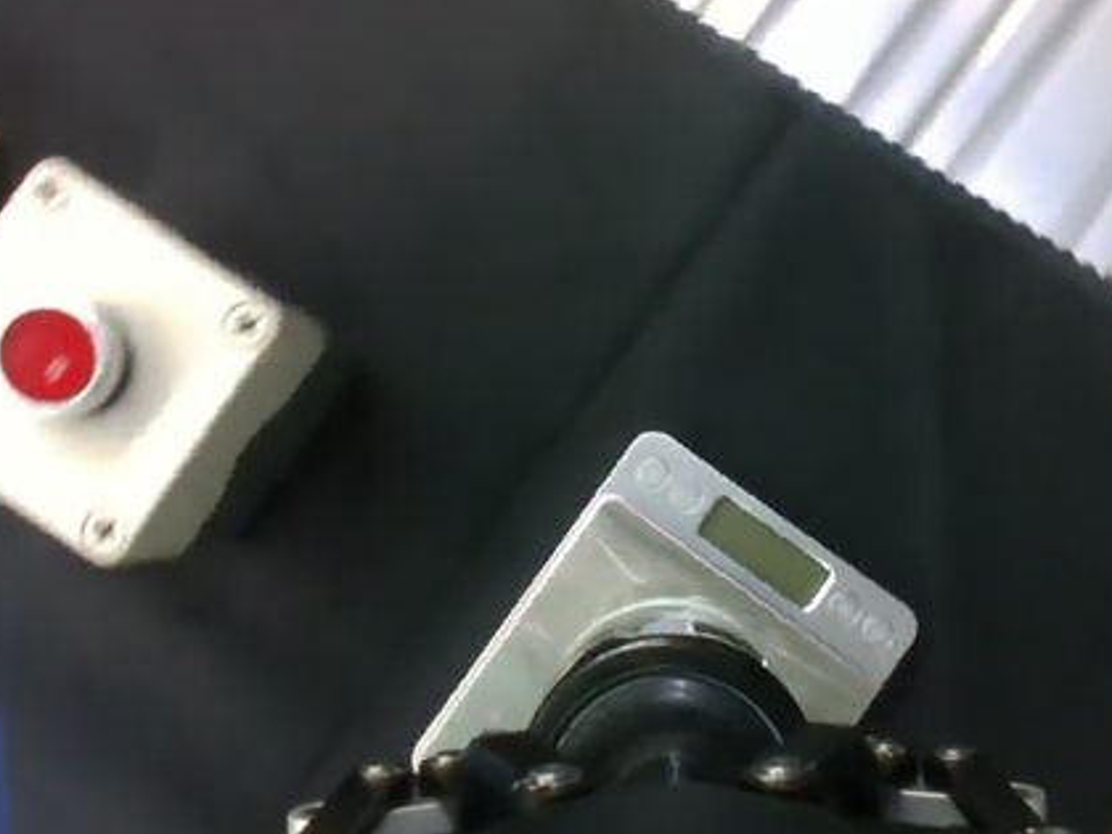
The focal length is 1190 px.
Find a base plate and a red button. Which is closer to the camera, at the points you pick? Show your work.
Base plate: at (734, 552), depth ≈ 37.1 cm
Red button: at (83, 379), depth ≈ 28.7 cm
Comparison: 28.7 < 37.1
Answer: red button
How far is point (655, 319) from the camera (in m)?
0.386
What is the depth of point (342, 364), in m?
0.364
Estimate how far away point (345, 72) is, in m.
0.389
